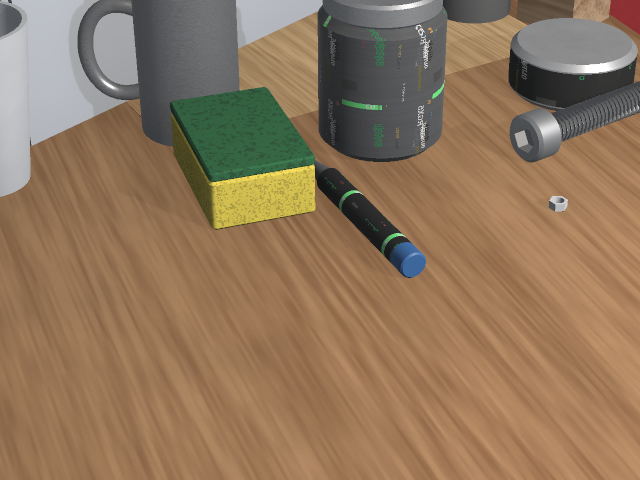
Checking: how far is the mug @ (168, 55) from my camera right now?
83.5 cm
Tell me how far it is between the sponge @ (242, 157) and the nut @ (558, 203).
18.7 cm
What's the camera depth reading for pixel (197, 39)?
83.0 cm
Along the viewing direction, how far away is the nut @ (558, 203)?
79.9 cm
which one is more distant pixel (539, 15) or the marker @ (370, 221)
pixel (539, 15)
Which of pixel (576, 381) and the sponge @ (242, 157) is at the greater distance from the camera?
the sponge @ (242, 157)
Can you estimate how far the mug @ (168, 55) is from the marker @ (370, 221)?
17.4 cm
